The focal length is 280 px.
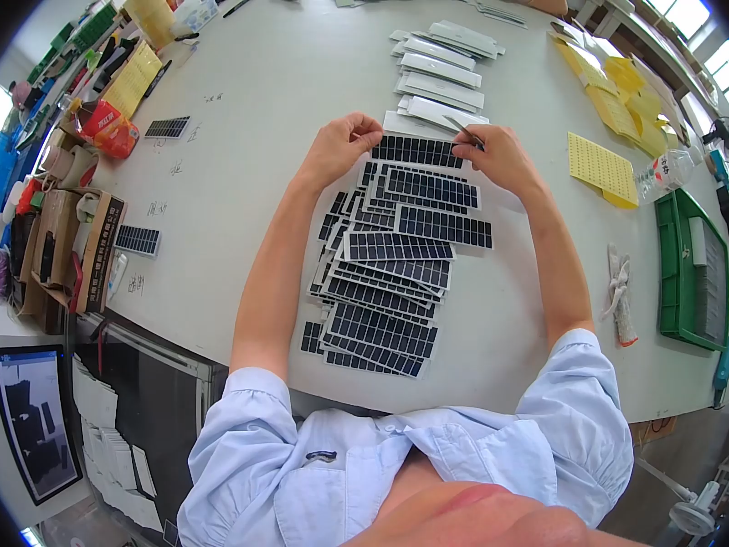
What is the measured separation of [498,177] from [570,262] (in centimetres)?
13.6

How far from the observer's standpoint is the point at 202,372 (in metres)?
0.399

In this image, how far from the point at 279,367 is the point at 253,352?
35 mm

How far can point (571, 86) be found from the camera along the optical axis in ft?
1.333

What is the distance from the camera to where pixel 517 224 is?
0.361 m

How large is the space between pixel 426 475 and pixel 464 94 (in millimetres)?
519

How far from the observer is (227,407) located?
0.650 ft

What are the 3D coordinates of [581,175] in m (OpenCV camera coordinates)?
(0.393, -0.183, 0.374)

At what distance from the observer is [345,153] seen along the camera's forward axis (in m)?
0.309

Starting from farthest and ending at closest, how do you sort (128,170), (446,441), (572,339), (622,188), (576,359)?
(128,170) → (622,188) → (572,339) → (576,359) → (446,441)

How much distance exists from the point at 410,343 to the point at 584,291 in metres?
0.239

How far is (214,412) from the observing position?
194mm

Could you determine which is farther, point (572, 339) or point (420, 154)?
point (420, 154)

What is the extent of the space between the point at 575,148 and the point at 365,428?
58.1 cm

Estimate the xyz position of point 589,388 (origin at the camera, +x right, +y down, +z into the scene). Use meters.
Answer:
(0.206, 0.104, 0.179)

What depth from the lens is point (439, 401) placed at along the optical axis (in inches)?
13.18

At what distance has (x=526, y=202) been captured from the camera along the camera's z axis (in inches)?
10.96

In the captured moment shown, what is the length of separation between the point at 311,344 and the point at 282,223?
0.525 feet

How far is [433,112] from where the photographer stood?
0.372 metres

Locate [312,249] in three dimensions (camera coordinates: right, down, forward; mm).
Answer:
(-70, -32, 370)

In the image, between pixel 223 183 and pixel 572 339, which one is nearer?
pixel 572 339

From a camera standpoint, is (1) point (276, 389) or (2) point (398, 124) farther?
(2) point (398, 124)

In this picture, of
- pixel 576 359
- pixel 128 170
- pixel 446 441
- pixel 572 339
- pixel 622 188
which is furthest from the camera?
pixel 128 170
